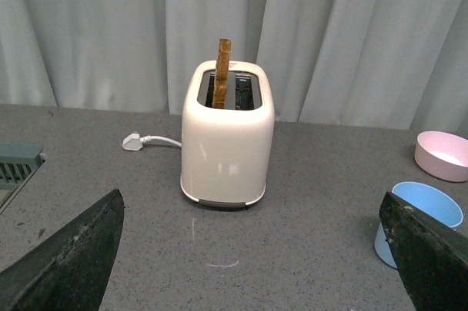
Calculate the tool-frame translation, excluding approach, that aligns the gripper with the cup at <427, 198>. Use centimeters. right by 26.6 / down by 19.9
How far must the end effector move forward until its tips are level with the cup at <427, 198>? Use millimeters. 237
